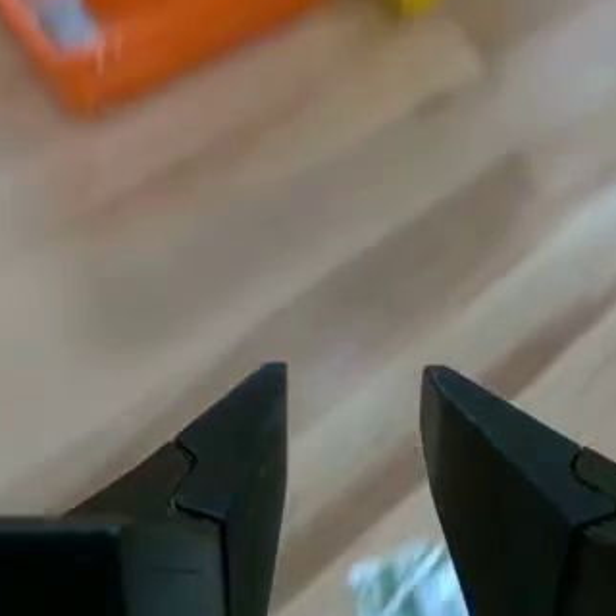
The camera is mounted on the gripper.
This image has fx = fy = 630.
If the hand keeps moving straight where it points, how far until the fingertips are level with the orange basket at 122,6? Something like 190mm.
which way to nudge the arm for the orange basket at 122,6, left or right For the orange basket at 122,6, it's left.
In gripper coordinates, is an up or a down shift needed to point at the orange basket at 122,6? It's up.
